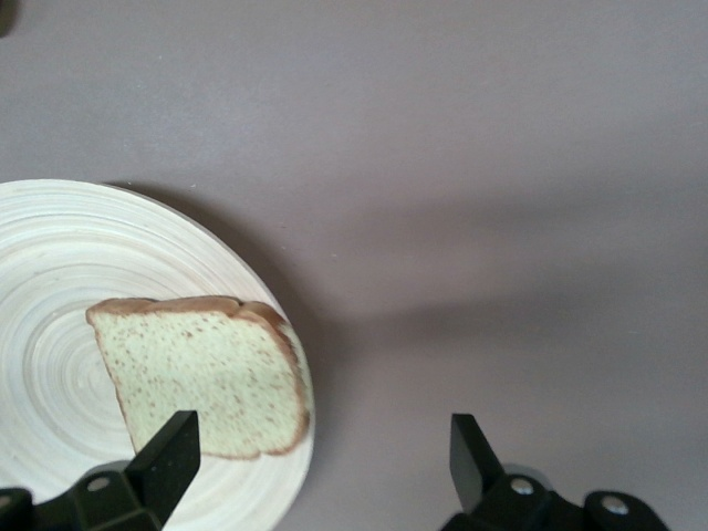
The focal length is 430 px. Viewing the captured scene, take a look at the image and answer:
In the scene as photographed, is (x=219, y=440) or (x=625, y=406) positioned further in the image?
(x=625, y=406)

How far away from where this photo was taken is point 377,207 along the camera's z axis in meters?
0.282

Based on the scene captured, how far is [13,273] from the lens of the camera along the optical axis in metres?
0.270

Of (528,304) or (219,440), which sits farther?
(528,304)

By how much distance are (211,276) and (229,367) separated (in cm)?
5.6

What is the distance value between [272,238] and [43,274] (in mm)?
147

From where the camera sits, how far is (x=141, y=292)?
273 mm

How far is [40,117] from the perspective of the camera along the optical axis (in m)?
0.275

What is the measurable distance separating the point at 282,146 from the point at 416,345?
0.537 feet

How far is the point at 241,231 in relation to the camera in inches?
11.39

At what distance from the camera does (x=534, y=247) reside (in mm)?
285

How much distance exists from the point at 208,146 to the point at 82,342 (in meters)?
0.158

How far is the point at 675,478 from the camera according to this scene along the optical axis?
324 mm

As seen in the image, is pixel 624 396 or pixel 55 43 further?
pixel 624 396

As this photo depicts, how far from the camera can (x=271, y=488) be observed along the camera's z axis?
0.987 ft

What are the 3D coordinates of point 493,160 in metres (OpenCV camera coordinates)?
(0.088, -0.068, 0.273)

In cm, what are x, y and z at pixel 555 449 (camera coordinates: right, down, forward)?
(15.1, 13.8, 32.2)

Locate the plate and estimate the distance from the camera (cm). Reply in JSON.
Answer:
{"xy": [66, 288], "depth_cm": 27.6}
